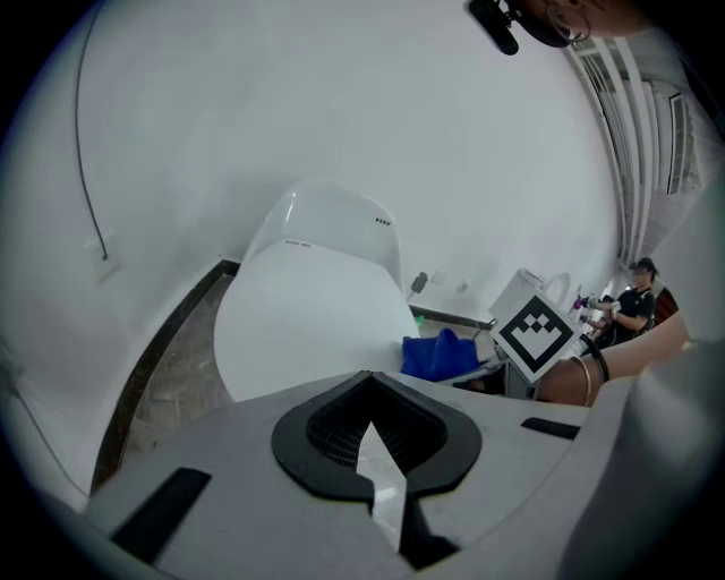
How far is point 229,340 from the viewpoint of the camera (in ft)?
0.62

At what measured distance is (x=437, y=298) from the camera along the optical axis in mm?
1141

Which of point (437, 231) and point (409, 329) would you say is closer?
point (409, 329)

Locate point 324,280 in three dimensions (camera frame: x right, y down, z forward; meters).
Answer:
(-0.087, -0.018, 0.351)

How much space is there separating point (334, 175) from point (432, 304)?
997 mm

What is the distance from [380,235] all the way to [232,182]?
28.30 inches

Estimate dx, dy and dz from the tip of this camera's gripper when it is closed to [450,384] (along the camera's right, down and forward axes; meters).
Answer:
(0.090, 0.058, 0.062)

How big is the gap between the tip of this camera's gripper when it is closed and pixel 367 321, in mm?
213

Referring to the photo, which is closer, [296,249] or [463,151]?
[296,249]

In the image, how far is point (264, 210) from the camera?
0.68m

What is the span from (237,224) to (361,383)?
939 millimetres

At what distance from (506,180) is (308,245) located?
3.718 feet

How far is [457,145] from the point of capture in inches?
24.22

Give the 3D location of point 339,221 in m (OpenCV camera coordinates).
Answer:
(-0.078, -0.196, 0.473)

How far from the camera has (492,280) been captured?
112.5 cm

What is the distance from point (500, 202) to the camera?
2.612 feet

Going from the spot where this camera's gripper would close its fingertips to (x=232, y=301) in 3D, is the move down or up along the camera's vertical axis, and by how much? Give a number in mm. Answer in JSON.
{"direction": "up", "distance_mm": 33}

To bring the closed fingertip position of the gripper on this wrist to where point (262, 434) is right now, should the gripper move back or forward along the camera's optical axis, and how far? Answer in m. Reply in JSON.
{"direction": "back", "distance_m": 0.065}

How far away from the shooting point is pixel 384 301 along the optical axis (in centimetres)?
38.5

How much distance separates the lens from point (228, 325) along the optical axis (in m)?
0.20

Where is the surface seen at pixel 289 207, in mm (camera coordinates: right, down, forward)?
(-203, -215, 406)

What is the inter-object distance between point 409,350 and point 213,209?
991 mm

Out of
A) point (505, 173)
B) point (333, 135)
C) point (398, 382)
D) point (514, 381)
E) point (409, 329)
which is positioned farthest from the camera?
point (505, 173)

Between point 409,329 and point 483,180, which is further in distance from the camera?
point 483,180

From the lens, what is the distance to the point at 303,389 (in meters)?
0.08

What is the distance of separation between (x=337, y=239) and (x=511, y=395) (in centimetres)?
49.5

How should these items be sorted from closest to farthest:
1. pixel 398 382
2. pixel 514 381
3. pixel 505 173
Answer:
pixel 398 382 < pixel 514 381 < pixel 505 173
